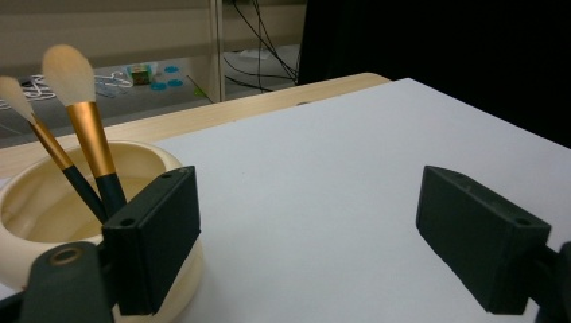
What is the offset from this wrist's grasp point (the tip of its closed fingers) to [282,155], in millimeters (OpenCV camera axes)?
(-13, -15, 247)

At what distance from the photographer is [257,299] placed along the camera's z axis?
217mm

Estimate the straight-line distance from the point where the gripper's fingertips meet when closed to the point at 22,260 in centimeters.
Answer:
12.9

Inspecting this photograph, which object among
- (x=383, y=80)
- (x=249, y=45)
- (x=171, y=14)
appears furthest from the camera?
(x=249, y=45)

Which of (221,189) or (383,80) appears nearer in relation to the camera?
(221,189)

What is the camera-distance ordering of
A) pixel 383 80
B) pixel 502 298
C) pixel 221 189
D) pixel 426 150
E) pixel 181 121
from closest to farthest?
pixel 502 298 → pixel 221 189 → pixel 426 150 → pixel 181 121 → pixel 383 80

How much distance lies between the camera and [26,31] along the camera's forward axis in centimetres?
113.8

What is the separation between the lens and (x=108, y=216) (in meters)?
0.178

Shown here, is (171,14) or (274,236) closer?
(274,236)

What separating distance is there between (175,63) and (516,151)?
2297mm

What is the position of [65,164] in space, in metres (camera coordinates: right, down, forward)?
(-0.130, 0.002, 0.171)

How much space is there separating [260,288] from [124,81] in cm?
214.4

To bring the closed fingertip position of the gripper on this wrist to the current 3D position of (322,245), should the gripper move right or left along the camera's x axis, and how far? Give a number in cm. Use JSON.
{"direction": "right", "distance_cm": 2.4}

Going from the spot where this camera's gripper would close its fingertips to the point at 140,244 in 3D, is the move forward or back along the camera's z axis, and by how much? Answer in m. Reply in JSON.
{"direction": "back", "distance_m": 0.049}

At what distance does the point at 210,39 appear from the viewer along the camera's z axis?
155.0cm

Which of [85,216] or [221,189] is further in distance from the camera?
[221,189]

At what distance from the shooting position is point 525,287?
6.8 cm

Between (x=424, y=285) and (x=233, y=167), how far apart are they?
0.220 m

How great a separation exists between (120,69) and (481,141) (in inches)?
91.65

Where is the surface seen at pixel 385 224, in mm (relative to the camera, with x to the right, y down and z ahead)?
(99, 61, 287)

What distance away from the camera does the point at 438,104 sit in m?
0.513

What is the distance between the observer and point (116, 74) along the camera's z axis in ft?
6.696

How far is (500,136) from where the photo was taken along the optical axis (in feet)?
1.445

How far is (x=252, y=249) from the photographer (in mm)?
251

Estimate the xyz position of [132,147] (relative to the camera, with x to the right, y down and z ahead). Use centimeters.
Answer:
(-10.1, -1.0, 19.3)

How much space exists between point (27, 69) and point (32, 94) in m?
0.657

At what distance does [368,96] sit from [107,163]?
0.441 m
